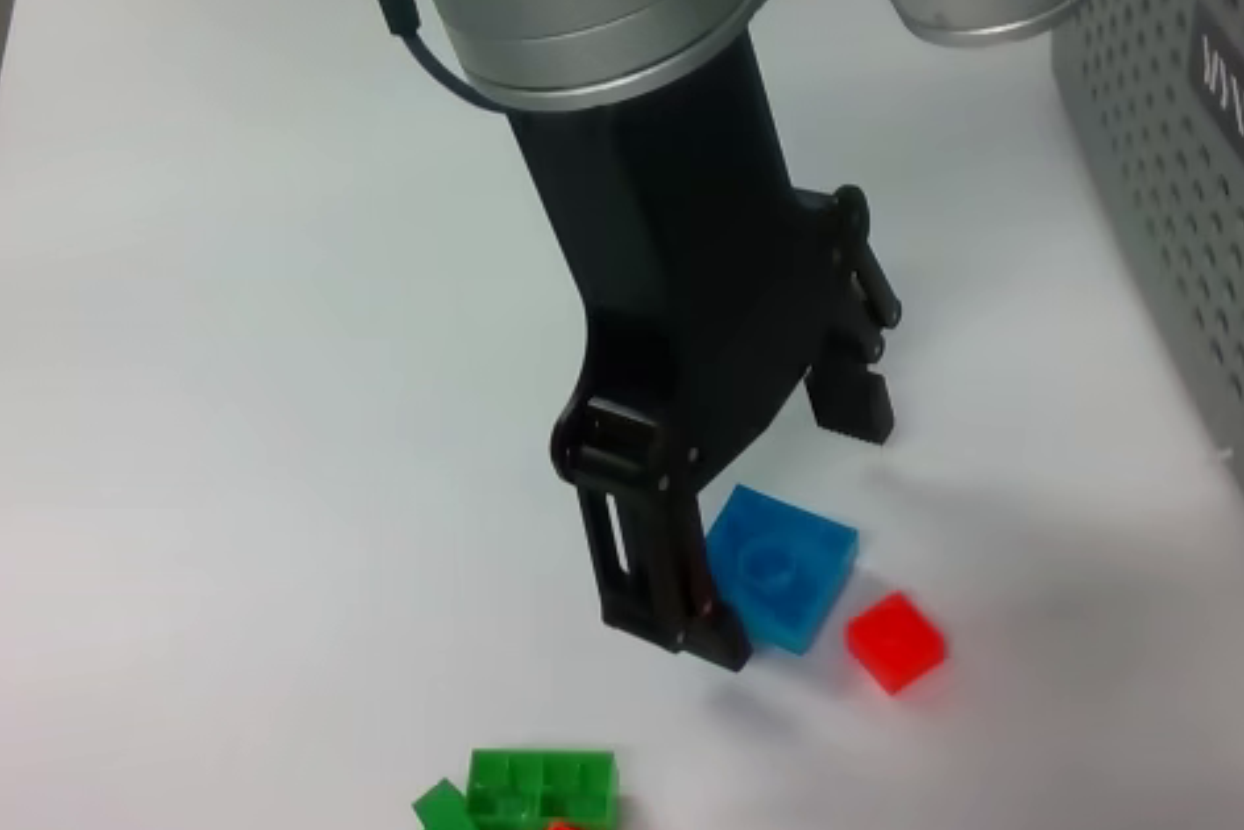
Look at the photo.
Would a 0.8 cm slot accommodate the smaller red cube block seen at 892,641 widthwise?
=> No.
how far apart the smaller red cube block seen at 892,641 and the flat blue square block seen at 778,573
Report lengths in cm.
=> 3.0
